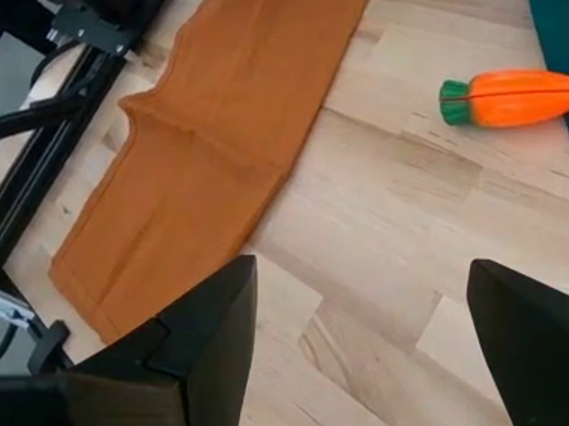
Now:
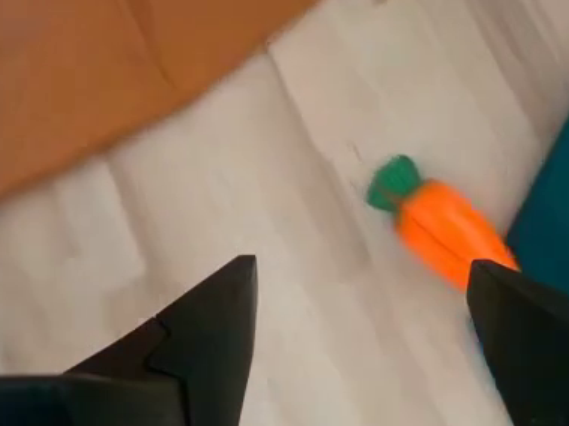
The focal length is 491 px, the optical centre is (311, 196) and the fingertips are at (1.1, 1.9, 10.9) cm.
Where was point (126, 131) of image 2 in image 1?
[258, 217]
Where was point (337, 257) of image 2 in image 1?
[452, 180]
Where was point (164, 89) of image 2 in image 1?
[272, 172]
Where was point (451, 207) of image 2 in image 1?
[499, 74]
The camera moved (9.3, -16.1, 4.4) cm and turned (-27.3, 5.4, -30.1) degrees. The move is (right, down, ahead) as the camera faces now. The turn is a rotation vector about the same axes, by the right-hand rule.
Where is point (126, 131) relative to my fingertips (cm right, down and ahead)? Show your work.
Match in image 1: (258, 217)
Lens distortion: small
With the camera's turn undone = (258, 217) rotated by (27.3, -5.4, 30.1) degrees = (266, -70)
Shift in y = -70 - 131 = -201 px
Pixels from centre = -70 - 196 = -266 px
Depth = (focal length · move down - pixels from centre · move ahead) / shift = (491 · (-16.1) - (-266) · 4.4) / (-201) = (-7905.1 - (-1170.4)) / (-201) = -6734.7 / (-201) = 33.5 cm
Right of the camera = (x - centre x) · depth / focal length = (126 - 311) · 33.5 / 491 = -12.6 cm
Down from the camera = (y - centre y) · depth / focal length = (131 - 196) · 33.5 / 491 = -4.4 cm
From the fingertips = (right, down, depth) - fingertips = (-12.6, -4.4, 33.5) - (1.1, 1.9, 10.9) = (-13.7, -6.3, 22.6) cm
Between the fingers? no
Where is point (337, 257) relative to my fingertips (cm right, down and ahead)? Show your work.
Match in image 1: (452, 180)
Lens distortion: small
With the camera's turn undone = (452, 180) rotated by (27.3, -5.4, 30.1) degrees = (468, 10)
Shift in y = 10 - 257 = -247 px
Pixels from centre = 10 - 196 = -186 px
Depth = (focal length · move down - pixels from centre · move ahead) / shift = (491 · (-16.1) - (-186) · 4.4) / (-247) = (-7905.1 - (-818.4)) / (-247) = -7086.7 / (-247) = 28.7 cm
Right of the camera = (x - centre x) · depth / focal length = (337 - 311) · 28.7 / 491 = 1.5 cm
Down from the camera = (y - centre y) · depth / focal length = (257 - 196) · 28.7 / 491 = 3.6 cm
From the fingertips = (right, down, depth) - fingertips = (1.5, 3.6, 28.7) - (1.1, 1.9, 10.9) = (0.4, 1.7, 17.8) cm
Between the fingers? no
